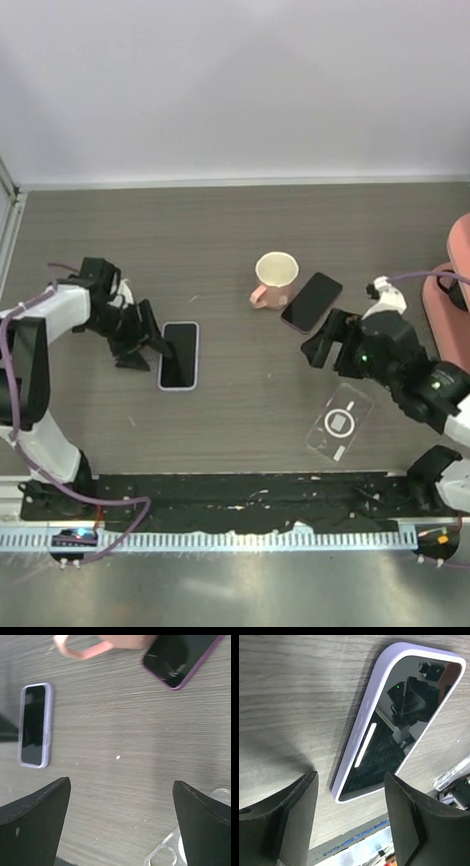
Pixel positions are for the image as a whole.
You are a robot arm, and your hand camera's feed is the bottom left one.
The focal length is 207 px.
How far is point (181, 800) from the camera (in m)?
0.13
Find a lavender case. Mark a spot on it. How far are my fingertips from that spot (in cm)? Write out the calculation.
Where the fingertips would meet: pixel (120, 786), depth ≈ 14.9 cm
Lavender case: pixel (35, 724), depth ≈ 37.3 cm
Ahead = object depth − fingertip depth = 37.3 − 14.9 = 22.4 cm
Right of the fingertips ≈ -15.9 cm
Down from the fingertips ≈ -8.4 cm
Distance = √(ahead² + right² + down²) = √(22.4² + (-15.9)² + (-8.4)²) = 28.7 cm
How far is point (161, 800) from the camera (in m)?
0.27
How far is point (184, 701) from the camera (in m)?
0.25
